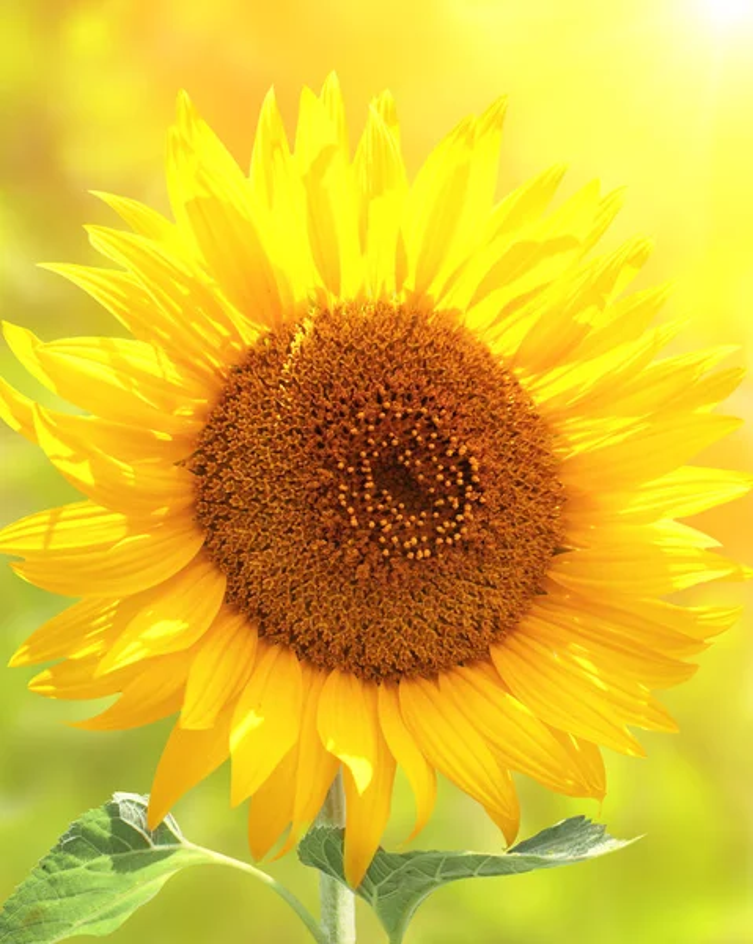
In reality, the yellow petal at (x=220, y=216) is 0.020 metres wide.
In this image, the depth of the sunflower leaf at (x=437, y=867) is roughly 0.550 metres.
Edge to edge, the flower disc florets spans 0.113 metres.
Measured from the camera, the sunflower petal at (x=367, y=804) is 0.542 metres away.
